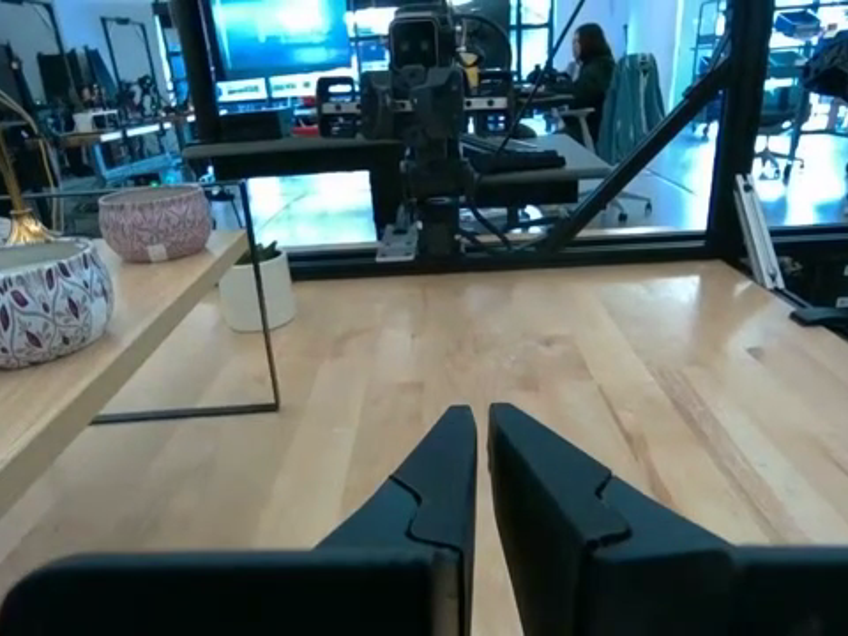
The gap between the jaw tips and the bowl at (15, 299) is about 176 mm.
